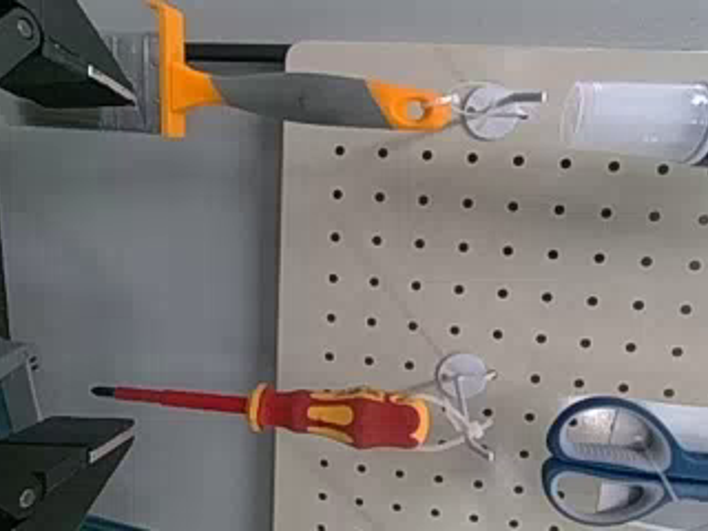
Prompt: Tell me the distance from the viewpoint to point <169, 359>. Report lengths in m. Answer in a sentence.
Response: That's 0.399m.

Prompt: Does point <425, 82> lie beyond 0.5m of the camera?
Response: no

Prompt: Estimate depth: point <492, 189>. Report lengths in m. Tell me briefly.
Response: Roughly 0.311m from the viewpoint.

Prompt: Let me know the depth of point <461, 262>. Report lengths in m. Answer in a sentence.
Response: The camera is 0.322m from point <461, 262>.

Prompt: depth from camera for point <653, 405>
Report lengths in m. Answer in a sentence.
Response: Point <653, 405> sits about 0.237m away.

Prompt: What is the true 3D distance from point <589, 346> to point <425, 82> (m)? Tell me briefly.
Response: Approximately 0.204m.

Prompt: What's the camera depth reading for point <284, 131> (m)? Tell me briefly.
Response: Close to 0.325m.

